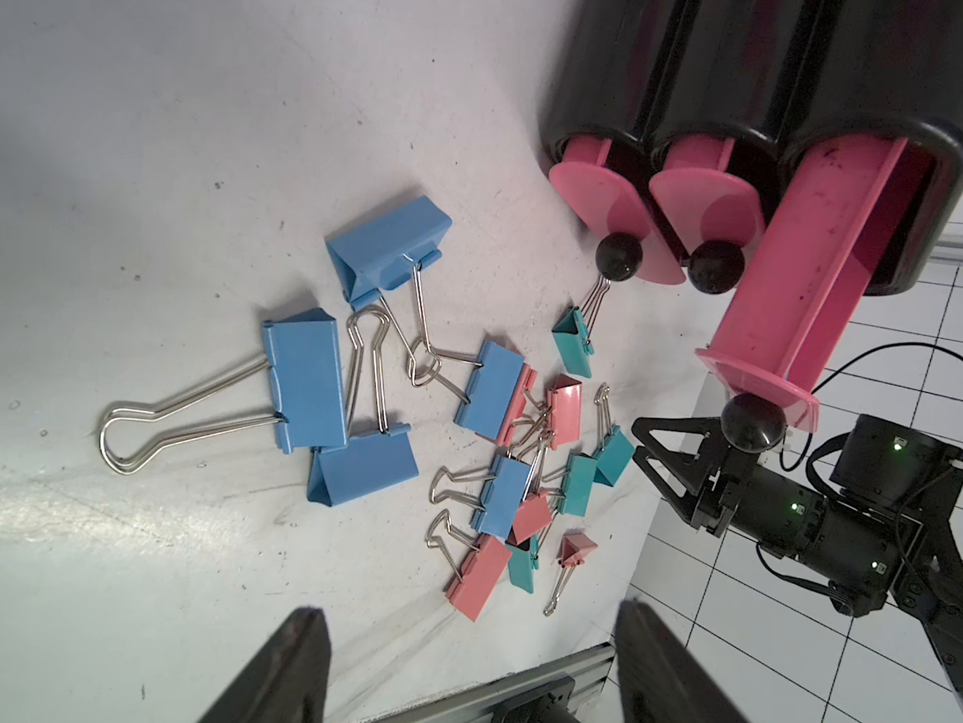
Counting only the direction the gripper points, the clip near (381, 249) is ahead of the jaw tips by 126 millimeters.
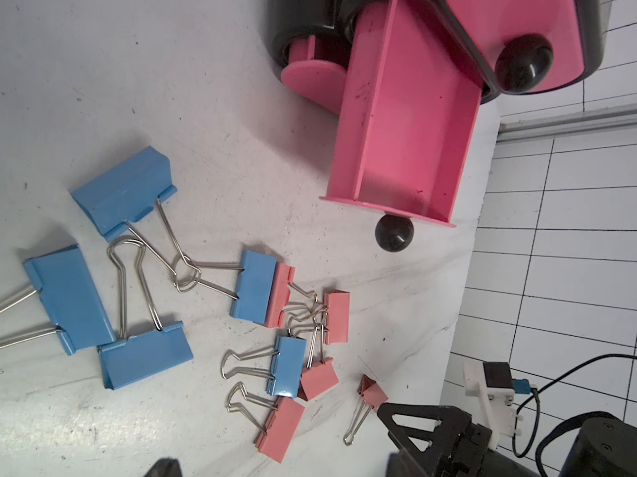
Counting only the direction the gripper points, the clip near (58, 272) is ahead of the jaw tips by 88 millimeters.
